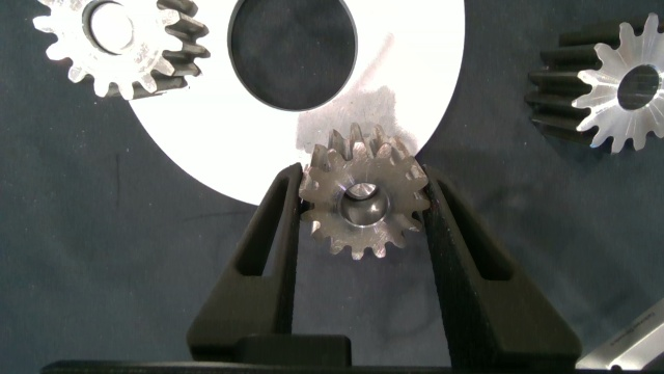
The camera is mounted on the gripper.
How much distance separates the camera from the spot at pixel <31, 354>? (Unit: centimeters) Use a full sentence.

The spot at pixel <31, 354> sits 17.5 cm from the camera.

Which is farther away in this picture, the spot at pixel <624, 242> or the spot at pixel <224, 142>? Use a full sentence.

Of the spot at pixel <624, 242> and the spot at pixel <224, 142>, the more remote from the camera is the spot at pixel <624, 242>.

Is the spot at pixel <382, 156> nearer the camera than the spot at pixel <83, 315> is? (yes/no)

Yes.

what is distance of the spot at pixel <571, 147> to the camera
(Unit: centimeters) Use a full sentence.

Measured from the camera, the spot at pixel <571, 147> is 16.8 cm away.

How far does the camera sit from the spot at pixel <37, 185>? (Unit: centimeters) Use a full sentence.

Judging by eye, the spot at pixel <37, 185> is 14.9 cm from the camera.

